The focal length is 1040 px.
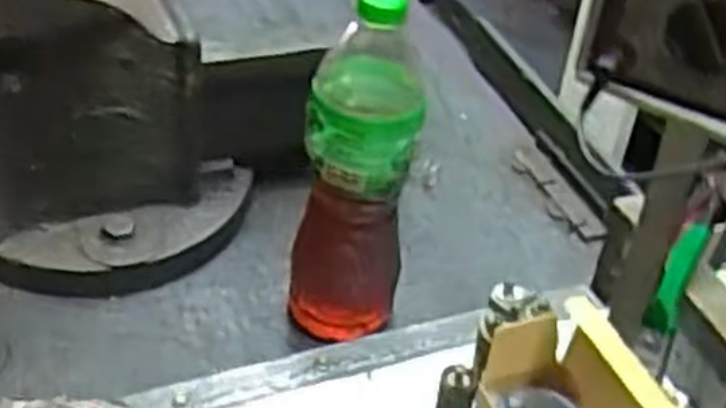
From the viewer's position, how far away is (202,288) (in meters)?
0.802

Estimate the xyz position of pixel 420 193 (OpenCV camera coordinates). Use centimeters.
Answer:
(5.1, -1.0, 92.2)

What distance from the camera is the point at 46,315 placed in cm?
75.6

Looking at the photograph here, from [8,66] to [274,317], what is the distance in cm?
27.5

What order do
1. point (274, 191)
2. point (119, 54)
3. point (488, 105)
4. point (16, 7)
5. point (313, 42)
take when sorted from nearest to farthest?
1. point (16, 7)
2. point (119, 54)
3. point (313, 42)
4. point (274, 191)
5. point (488, 105)

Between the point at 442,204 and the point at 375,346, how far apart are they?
204mm

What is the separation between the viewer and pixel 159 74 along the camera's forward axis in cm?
72.4

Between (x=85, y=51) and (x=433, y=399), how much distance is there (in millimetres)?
331

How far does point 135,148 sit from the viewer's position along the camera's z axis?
2.492 ft

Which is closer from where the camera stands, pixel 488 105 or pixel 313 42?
pixel 313 42

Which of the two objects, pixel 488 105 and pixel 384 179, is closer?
pixel 384 179

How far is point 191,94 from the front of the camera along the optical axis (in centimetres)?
74.1

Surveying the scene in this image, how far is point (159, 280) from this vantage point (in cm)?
79.6

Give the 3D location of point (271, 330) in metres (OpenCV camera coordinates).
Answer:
(-0.069, 0.095, 0.783)

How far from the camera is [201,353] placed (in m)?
0.756

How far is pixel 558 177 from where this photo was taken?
0.937 m

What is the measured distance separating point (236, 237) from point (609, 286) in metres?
0.292

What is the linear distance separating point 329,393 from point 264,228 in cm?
19.8

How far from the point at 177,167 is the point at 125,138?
0.047m

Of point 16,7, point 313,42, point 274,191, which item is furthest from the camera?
point 274,191

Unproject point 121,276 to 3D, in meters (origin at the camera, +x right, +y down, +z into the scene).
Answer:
(-0.182, 0.055, 0.777)

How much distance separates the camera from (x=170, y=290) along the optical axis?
2.609 ft
